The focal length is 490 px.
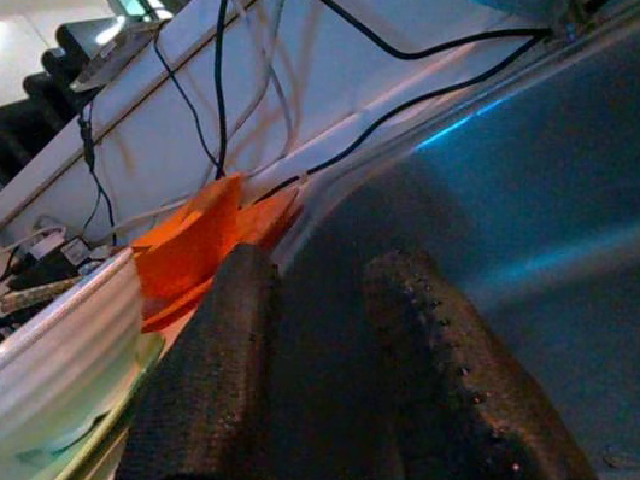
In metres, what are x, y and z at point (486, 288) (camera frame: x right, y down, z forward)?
(0.159, 0.046, 0.472)

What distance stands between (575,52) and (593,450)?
295 mm

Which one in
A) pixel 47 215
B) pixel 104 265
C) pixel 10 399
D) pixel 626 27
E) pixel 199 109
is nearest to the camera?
pixel 10 399

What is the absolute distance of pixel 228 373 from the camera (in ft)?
0.213

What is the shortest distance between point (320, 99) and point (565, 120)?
266mm

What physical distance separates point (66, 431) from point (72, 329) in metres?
0.064

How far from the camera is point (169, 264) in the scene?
41.7 cm

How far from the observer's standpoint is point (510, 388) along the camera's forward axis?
0.209ft

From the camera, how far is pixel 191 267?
0.435 meters

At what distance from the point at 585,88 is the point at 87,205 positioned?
70.2 centimetres

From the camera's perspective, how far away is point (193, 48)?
555 mm

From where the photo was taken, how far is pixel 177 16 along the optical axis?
53.4 cm

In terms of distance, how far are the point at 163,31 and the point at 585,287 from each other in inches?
20.24

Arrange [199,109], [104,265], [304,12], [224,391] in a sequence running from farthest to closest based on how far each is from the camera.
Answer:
[199,109]
[304,12]
[104,265]
[224,391]

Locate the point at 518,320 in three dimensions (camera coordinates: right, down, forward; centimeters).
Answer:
(17.8, 7.2, 44.4)

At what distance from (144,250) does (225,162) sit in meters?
0.279

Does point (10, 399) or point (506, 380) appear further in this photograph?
point (10, 399)

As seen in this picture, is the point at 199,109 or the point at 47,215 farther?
the point at 47,215

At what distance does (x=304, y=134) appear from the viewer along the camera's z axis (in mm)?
592

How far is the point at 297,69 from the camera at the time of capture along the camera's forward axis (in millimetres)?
552

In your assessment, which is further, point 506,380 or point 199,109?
point 199,109

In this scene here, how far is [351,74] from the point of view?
538 mm

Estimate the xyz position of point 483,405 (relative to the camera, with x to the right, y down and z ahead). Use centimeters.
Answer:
(2.0, 2.1, 6.2)
